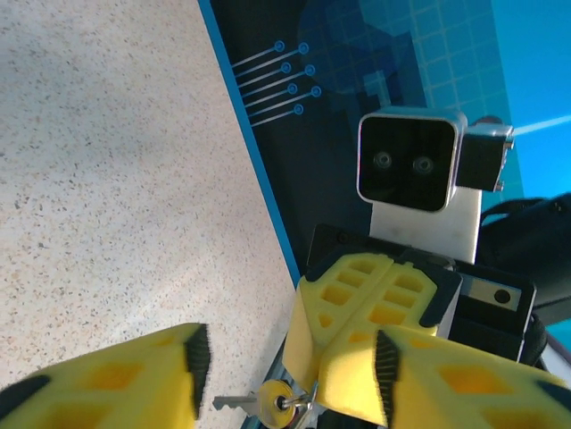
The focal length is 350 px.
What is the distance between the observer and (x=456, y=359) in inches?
2.72

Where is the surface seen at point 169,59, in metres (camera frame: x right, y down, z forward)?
(-0.151, -0.200, 0.447)

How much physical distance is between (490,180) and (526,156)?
48.9 cm

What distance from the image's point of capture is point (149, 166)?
1.219ft

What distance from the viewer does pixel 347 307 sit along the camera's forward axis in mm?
114

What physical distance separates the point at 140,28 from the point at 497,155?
0.419m

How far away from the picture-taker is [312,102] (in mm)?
612

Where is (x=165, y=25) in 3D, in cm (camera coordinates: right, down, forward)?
(-15.9, -24.9, 45.5)

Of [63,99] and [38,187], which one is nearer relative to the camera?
[38,187]

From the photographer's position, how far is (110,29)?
1.182ft

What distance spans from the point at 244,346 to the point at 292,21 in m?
0.518

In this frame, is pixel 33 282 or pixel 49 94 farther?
pixel 49 94

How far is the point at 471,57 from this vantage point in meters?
0.518

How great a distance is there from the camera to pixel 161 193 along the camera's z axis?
0.380 metres

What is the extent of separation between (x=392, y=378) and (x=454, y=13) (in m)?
0.588

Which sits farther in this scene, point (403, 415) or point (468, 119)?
point (468, 119)

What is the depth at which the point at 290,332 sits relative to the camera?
0.121m

